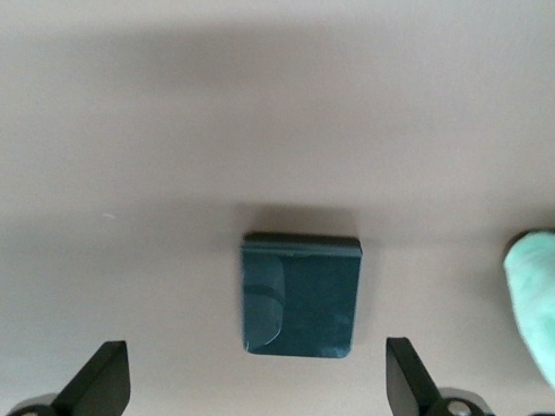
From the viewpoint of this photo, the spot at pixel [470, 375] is 0.296 m away.
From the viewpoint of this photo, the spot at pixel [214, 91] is 0.222 m away.
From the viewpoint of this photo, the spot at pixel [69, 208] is 0.259 m away.
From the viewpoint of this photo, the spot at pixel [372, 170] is 0.236 m away.
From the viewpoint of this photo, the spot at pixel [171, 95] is 0.225 m away.
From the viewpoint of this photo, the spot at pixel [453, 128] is 0.223 m away.
